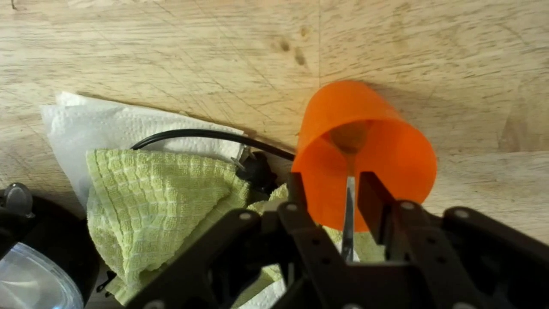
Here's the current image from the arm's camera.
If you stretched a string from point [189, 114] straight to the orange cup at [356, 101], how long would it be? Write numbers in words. five inches
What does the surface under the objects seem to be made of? Light-coloured wood
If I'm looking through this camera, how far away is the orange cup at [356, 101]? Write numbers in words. seven inches
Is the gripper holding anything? Its fingers are apart with a metal utensil handle between them, but it isn't clear that they are gripping it.
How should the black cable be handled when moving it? Lift it gently and avoid pulling or bending it sharply, so that it doesn't snag on nearby things.
